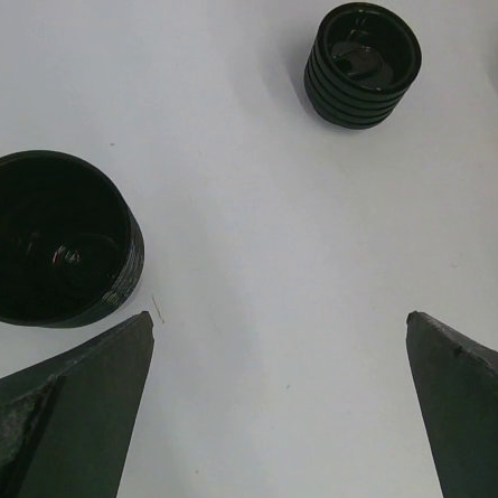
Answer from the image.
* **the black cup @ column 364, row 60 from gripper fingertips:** 30.8 centimeters
